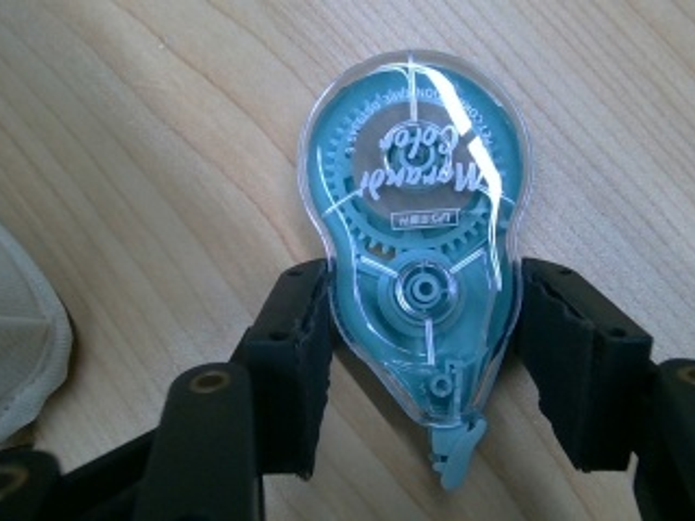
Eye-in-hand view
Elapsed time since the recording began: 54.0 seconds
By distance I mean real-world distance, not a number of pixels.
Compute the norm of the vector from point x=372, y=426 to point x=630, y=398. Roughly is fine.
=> 2 in
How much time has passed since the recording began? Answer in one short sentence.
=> 54.0 seconds have passed since the recording began.
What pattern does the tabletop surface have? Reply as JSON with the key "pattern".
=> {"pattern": "wood grain"}
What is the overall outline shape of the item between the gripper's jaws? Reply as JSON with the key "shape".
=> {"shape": "teardrop"}
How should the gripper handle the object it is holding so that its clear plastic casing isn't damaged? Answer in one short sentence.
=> Hold it gently by its sides, without squeezing hard enough to crack the plastic.
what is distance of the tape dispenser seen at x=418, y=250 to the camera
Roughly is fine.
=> 3 in
